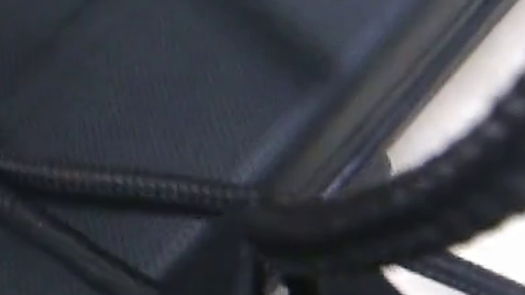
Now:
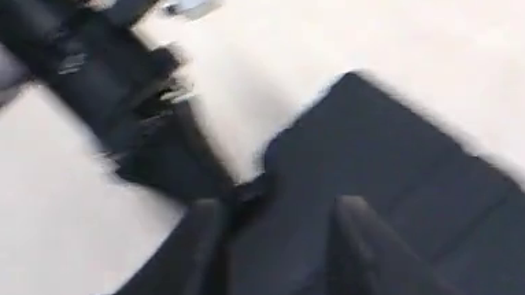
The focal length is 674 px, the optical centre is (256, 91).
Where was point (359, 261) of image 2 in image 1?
on the gripper
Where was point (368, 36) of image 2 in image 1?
out of view
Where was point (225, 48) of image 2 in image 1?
out of view
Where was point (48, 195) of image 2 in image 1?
out of view
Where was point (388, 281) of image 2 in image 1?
on the gripper
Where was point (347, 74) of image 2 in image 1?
out of view
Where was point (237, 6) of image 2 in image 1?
out of view
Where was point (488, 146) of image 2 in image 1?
out of view
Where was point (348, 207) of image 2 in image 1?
on the gripper
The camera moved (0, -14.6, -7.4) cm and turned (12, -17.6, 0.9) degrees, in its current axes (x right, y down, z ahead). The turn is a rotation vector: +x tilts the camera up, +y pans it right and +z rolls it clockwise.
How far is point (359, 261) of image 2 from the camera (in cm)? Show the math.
Same point in image 1: it moves with the camera, so can't triangulate
Depth ≈ 9.2 cm
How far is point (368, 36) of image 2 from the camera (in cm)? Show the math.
Same point in image 1: out of view, so can't triangulate
Depth ≈ 51.6 cm
